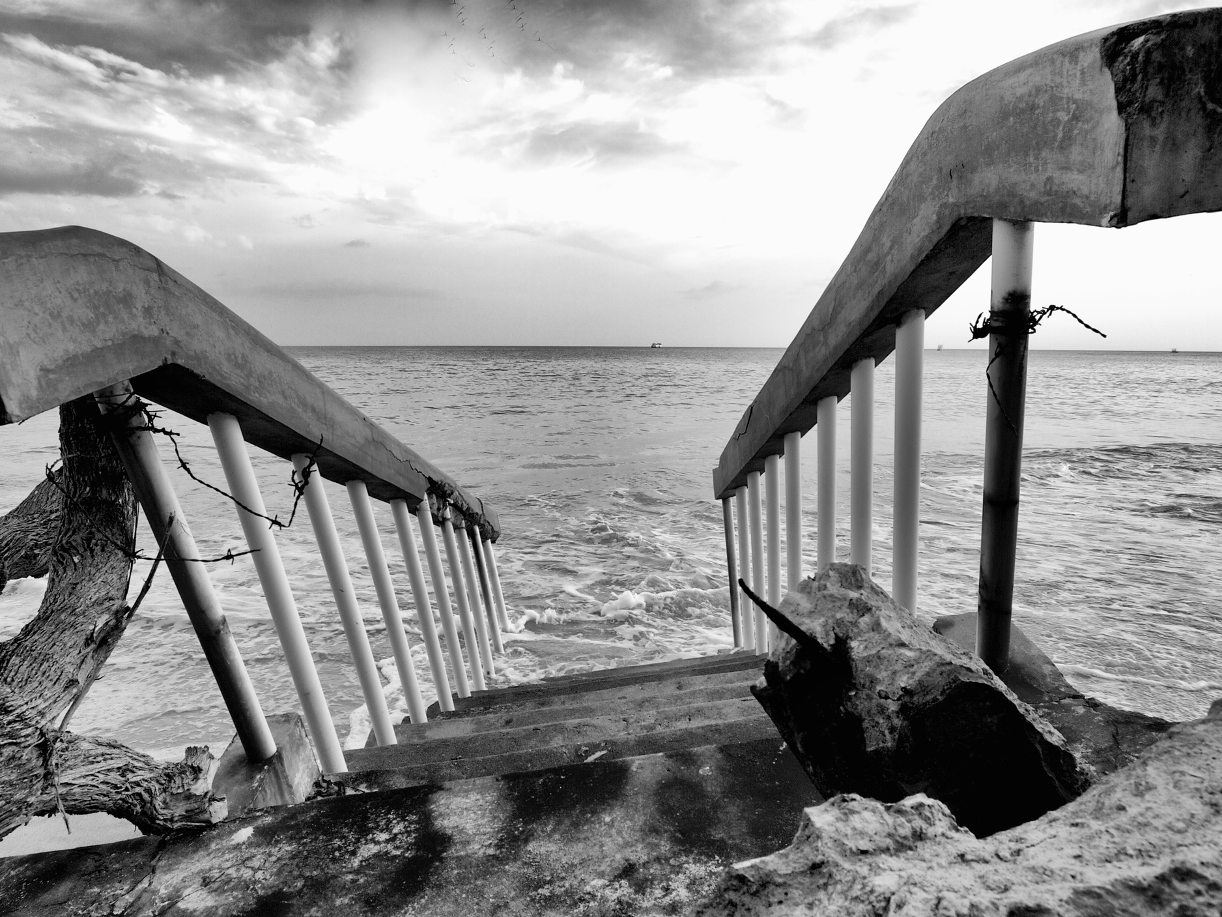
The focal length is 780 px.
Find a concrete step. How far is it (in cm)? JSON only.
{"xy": [561, 756], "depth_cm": 190.5}
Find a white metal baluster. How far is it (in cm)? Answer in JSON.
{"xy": [186, 569], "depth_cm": 153.2}
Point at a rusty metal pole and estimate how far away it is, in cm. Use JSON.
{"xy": [1002, 435], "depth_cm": 149.1}
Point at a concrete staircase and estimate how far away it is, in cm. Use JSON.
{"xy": [574, 722], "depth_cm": 224.9}
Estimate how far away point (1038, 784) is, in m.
1.097
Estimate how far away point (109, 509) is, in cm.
149.3
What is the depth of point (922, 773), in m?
1.131
